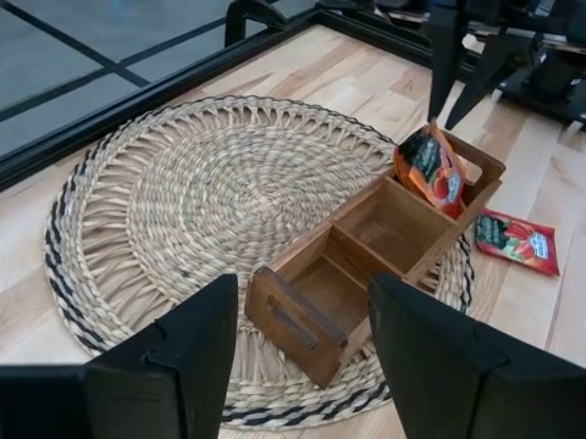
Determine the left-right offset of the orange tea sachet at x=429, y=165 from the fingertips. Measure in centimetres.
right by 12.4 cm
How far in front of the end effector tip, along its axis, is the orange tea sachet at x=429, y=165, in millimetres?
approx. 235 mm
